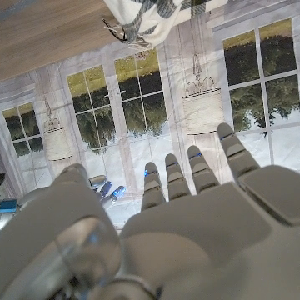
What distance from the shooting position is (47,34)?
0.495 metres

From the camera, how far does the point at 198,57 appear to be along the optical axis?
0.540 meters

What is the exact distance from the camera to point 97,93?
2.173ft

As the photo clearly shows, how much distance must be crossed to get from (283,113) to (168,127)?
1.036ft

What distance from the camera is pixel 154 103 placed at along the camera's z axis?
1.968 ft

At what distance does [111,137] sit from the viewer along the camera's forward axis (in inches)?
26.31

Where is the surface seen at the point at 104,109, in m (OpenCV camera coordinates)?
(-0.158, -0.130, 0.662)

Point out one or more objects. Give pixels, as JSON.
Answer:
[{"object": "printed window backdrop", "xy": [144, 100]}]

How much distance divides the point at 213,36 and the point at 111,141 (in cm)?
43.7

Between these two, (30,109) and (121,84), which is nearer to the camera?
(121,84)

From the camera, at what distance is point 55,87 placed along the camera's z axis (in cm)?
71.1

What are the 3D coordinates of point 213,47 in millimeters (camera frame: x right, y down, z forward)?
(182, -265, 526)

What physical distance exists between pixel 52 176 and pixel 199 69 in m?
0.682

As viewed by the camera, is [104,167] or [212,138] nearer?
[212,138]

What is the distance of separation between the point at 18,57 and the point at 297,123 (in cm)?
82.8

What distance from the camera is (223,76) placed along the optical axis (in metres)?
0.521

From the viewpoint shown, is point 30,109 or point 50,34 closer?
point 50,34

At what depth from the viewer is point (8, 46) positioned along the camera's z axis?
0.519 meters
